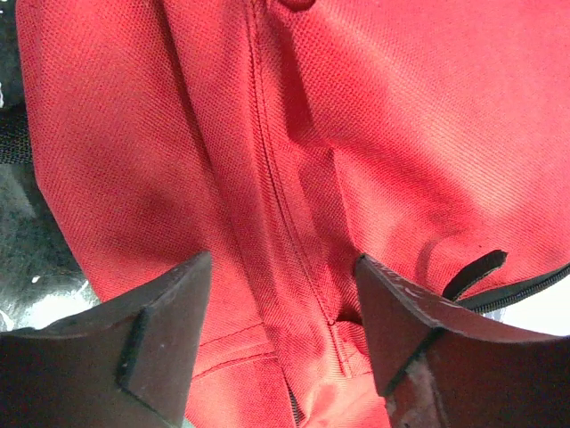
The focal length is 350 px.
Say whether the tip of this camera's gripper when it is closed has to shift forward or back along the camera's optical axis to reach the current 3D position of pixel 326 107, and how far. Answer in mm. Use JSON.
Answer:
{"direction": "back", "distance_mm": 31}

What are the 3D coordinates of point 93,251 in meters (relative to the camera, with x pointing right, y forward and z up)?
(-0.078, 0.139, -0.014)

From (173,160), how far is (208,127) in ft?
0.067

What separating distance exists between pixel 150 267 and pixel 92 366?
9.3cm

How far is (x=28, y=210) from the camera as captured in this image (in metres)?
0.146

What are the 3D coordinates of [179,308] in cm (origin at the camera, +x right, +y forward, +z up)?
(-3.2, 10.4, -2.8)

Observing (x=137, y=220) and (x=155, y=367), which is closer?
(x=155, y=367)

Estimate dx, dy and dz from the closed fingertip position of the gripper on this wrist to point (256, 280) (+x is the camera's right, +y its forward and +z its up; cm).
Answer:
(-1.2, 0.8, -0.9)

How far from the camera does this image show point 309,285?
0.157 meters

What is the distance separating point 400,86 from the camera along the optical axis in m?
0.118

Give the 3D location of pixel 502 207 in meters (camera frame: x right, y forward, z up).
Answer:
(0.091, 0.145, 0.004)

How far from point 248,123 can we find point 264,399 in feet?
0.456

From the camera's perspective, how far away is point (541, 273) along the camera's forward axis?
0.539 feet

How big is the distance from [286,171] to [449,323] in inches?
3.18

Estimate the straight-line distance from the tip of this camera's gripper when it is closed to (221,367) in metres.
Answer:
0.069

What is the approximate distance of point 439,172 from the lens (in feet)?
0.438

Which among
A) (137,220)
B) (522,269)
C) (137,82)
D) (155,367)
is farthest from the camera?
(522,269)

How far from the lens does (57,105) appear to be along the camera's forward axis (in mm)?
115

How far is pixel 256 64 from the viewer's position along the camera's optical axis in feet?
0.378

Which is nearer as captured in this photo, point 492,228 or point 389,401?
point 389,401

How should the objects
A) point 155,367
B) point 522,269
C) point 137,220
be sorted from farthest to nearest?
point 522,269
point 137,220
point 155,367

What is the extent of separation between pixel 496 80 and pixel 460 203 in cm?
5.1

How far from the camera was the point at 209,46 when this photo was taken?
0.113 m

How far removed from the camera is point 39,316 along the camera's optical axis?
15.4 centimetres

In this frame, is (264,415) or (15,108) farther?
(264,415)

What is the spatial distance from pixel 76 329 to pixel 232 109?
8.3 cm

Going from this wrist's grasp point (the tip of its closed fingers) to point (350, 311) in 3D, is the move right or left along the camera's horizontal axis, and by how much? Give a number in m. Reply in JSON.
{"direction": "right", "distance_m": 0.032}
